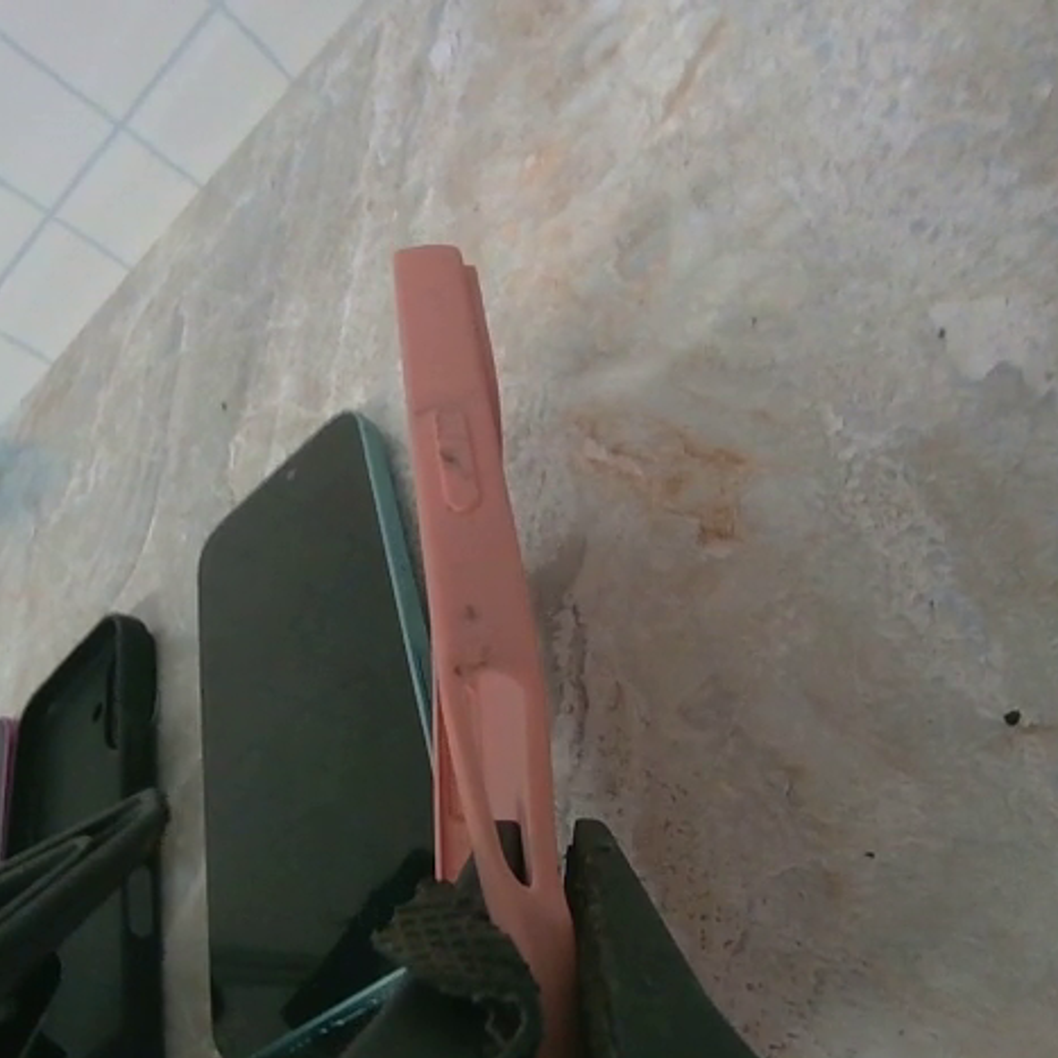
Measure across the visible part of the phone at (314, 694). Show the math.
Actual span ≈ 14.6 cm
Edges: (309, 441), (323, 1034)
Apparent span = √((323 − 309)² + (1034 − 441)²) = 593 px
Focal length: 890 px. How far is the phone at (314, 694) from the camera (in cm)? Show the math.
Distance from the camera = focal length × actual span ÷ apparent span = 890 × 14.6 ÷ 593 = 21.9 cm
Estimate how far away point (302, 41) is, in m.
0.397
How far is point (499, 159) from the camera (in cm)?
25.6
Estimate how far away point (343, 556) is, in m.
0.217
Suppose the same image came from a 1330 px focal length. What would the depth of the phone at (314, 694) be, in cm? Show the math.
Distance from the camera = focal length × actual span ÷ apparent span = 1330 × 14.6 ÷ 593 = 32.7 cm
